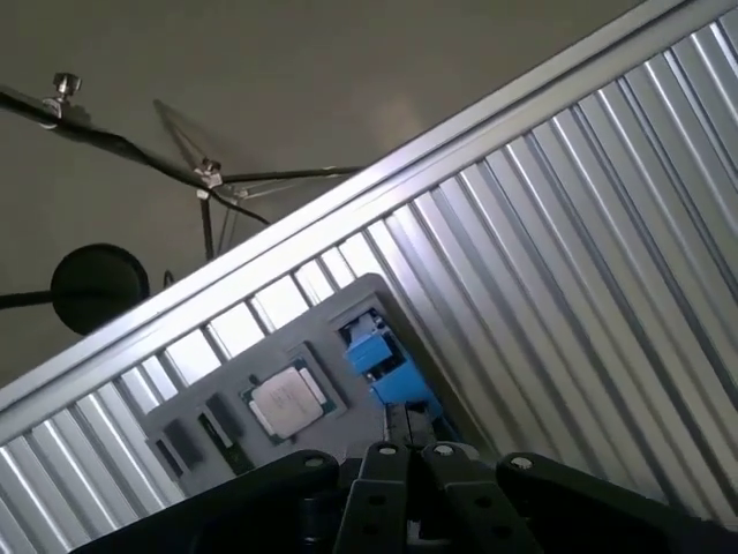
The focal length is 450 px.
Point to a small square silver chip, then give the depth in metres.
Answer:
(290,401), 0.321 metres

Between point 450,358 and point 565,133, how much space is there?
19.0 centimetres

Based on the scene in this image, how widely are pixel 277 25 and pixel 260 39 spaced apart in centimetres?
5.6

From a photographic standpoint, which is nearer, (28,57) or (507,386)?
(507,386)

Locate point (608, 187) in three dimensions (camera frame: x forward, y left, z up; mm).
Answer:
(338, -179, 69)

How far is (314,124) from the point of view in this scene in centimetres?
114.8

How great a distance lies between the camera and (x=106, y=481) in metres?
0.345

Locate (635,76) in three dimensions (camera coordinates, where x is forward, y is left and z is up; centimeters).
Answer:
(33.4, -19.8, 15.2)

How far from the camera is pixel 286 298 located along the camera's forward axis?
339 millimetres

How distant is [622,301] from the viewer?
1.120ft

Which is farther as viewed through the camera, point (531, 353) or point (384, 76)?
point (384, 76)

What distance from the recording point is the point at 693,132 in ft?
1.105

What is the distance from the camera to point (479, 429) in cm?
34.3

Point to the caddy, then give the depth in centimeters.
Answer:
[381, 359], 17.5 centimeters

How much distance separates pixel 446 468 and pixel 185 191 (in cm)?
120.7

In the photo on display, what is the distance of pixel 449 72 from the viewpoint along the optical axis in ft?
3.789

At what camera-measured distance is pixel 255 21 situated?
112.6 cm

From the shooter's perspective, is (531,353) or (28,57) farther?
(28,57)

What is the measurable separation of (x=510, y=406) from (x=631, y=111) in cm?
24.1
